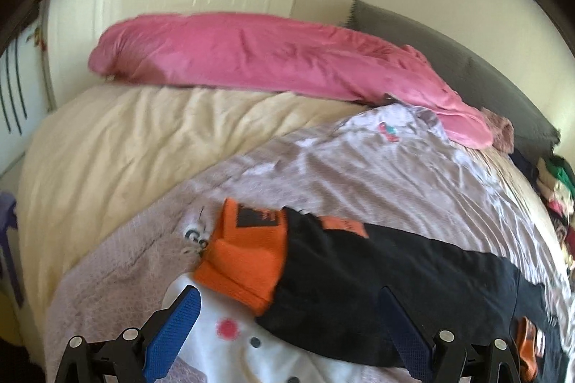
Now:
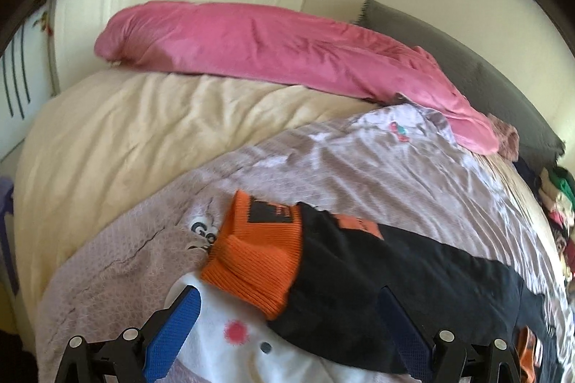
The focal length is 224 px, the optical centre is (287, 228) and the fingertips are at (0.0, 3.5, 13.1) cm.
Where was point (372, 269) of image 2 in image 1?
[357, 268]
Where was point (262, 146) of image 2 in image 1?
[251, 155]
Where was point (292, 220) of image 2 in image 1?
[278, 224]
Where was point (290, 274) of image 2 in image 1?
[276, 273]
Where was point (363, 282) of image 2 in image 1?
[348, 280]
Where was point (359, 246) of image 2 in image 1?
[344, 246]
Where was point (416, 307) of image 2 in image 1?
[403, 302]
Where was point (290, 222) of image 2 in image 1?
[276, 225]
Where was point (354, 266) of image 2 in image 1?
[339, 265]
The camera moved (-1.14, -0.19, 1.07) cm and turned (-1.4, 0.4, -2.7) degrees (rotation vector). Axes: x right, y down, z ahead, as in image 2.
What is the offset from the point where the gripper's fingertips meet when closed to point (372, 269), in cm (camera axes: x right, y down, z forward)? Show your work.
Same point in image 1: (357, 268)
Lens distortion: too large to triangulate
Estimated depth ≈ 14.7 cm
Right of the camera ≈ 6.0 cm
Down from the camera ≈ 2.9 cm
From the fingertips = (right, down, depth) − fingertips = (6.0, 2.9, 14.7) − (0.0, 3.5, 13.1) = (6.0, -0.6, 1.6) cm
Would closing now pinch that exact spot? no
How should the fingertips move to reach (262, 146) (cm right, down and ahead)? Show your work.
Same point in image 1: (251, 155)
Lens distortion: small
Corrected for the turn = (251, 155) rotated by (1.4, -0.4, 2.7) degrees = (253, 147)
Shift in x = 253 − 262 = -9 px, too small to triangulate
Estimated depth ≈ 23.5 cm
Right of the camera ≈ -2.7 cm
Down from the camera ≈ -9.0 cm
From the fingertips = (right, down, depth) − fingertips = (-2.7, -9.0, 23.5) − (0.0, 3.5, 13.1) = (-2.7, -12.5, 10.4) cm
Would closing now pinch that exact spot? no
